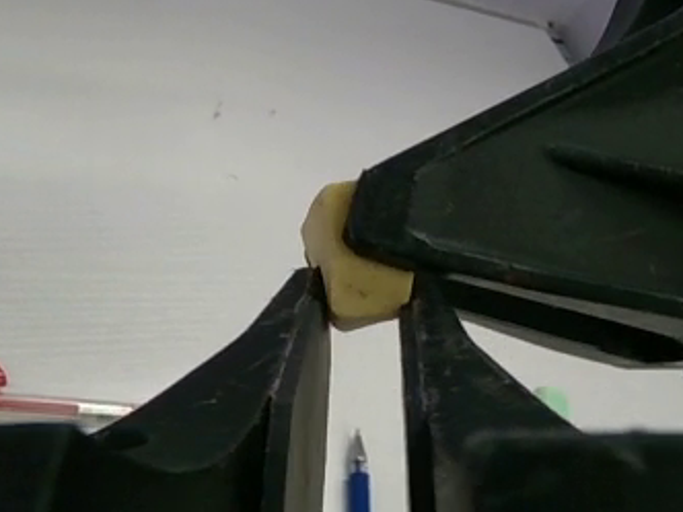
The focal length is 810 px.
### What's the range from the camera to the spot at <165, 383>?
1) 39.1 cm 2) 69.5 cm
1

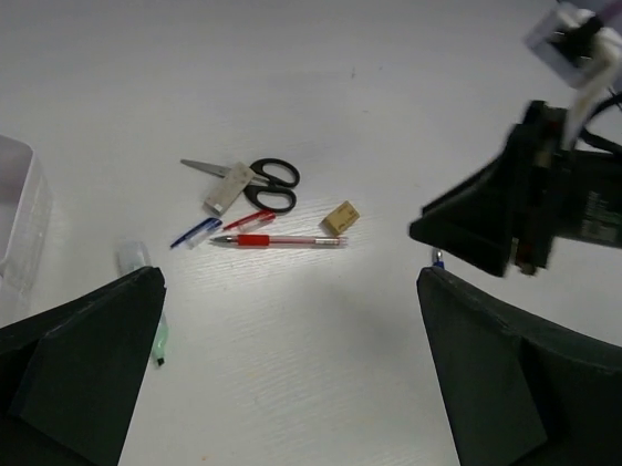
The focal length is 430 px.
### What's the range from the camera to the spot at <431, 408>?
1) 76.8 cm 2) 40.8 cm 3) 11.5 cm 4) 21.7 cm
2

